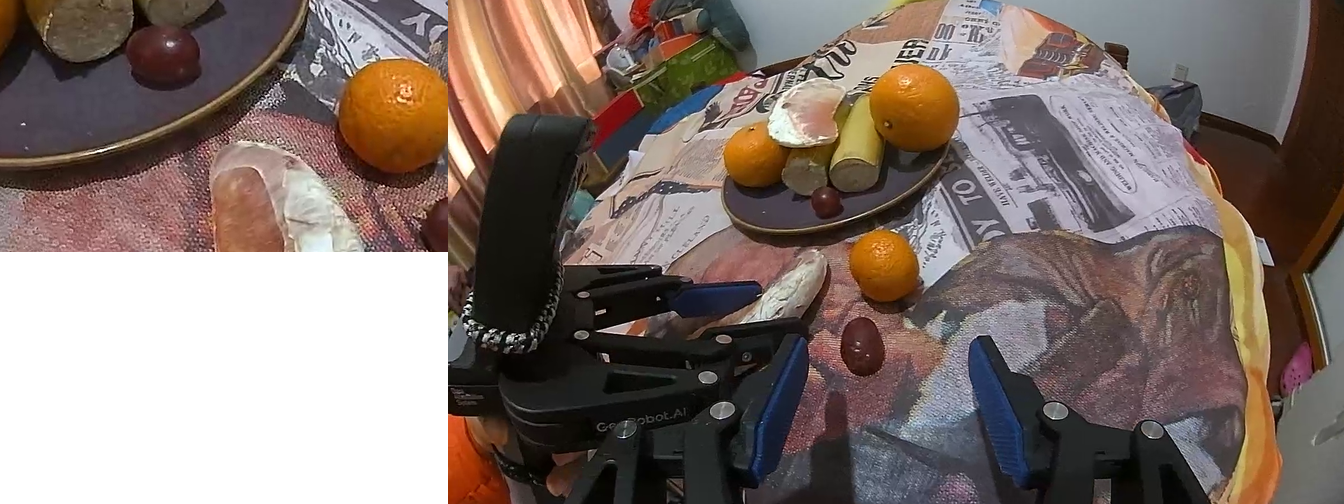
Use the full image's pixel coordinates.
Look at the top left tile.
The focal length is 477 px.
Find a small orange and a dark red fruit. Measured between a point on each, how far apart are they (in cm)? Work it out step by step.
Small orange: pixel (395, 116), depth ≈ 13.8 cm
Dark red fruit: pixel (162, 55), depth ≈ 15.0 cm
Offset across the image ≈ 7.6 cm
Depth offset = 15.0 - 13.8 = 1.2 cm
Straight-line distance = sqrt(offset across the image^2 + depth offset^2) = sqrt(7.6^2 + 1.2^2) = 7.7 cm
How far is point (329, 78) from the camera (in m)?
0.174
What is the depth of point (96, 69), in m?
0.162
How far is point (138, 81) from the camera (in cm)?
15.9
